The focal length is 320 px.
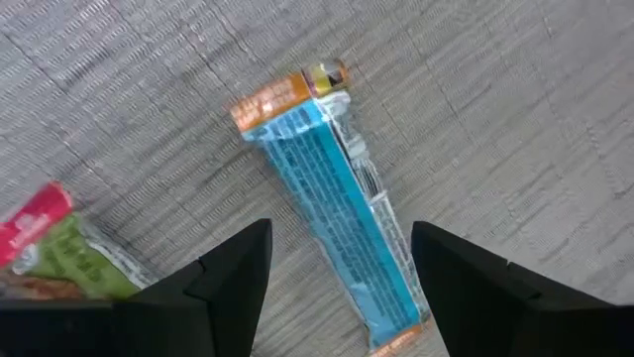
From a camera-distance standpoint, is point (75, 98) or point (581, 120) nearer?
point (75, 98)

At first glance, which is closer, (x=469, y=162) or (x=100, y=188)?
(x=100, y=188)

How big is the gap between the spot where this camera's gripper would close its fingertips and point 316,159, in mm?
30

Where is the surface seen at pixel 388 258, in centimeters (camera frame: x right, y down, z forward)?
(2.9, 3.2, 13.3)

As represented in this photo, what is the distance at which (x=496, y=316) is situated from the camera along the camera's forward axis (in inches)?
2.54

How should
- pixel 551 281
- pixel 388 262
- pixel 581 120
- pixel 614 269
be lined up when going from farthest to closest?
pixel 614 269 > pixel 581 120 > pixel 388 262 > pixel 551 281

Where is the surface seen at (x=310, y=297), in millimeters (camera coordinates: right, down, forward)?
(-4, 53, 147)

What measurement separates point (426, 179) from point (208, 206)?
9.6 cm

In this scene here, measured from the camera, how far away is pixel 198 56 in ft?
0.38

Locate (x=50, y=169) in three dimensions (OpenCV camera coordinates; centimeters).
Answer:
(-9.4, -0.4, 11.1)

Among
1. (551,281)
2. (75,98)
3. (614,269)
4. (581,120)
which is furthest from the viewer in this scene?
(614,269)

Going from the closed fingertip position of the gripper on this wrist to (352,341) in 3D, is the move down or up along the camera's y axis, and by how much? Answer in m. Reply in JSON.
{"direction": "down", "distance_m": 0.060}

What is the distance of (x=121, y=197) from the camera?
0.389 feet

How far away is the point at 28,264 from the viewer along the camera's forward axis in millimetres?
111

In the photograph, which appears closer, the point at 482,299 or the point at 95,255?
the point at 482,299

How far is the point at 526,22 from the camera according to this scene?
14.2 cm

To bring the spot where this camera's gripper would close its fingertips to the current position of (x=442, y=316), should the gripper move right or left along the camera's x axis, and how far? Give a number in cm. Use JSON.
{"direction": "right", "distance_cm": 2.3}

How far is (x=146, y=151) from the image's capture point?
0.384 feet

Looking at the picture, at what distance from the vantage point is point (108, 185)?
117mm

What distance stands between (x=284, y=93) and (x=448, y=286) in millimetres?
80

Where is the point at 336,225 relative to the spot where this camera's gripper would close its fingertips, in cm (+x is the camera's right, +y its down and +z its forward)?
(-0.4, -0.2, 1.5)

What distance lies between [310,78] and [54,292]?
0.12 meters

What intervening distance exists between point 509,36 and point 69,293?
8.02 inches

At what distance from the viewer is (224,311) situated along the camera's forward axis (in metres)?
0.06

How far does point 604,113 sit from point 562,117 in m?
0.03

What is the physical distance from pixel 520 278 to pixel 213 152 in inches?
4.13

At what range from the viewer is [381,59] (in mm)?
131
